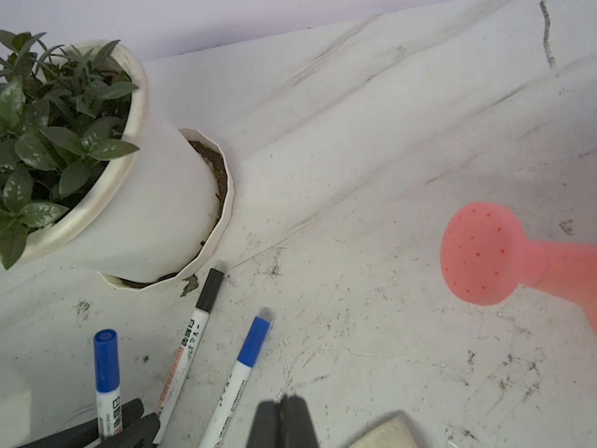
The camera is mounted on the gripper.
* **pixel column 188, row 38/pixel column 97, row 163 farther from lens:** pixel column 188, row 38
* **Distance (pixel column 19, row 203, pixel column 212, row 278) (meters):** 0.16
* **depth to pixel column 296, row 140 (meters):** 0.36
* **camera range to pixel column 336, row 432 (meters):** 0.26
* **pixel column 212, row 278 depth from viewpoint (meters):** 0.32
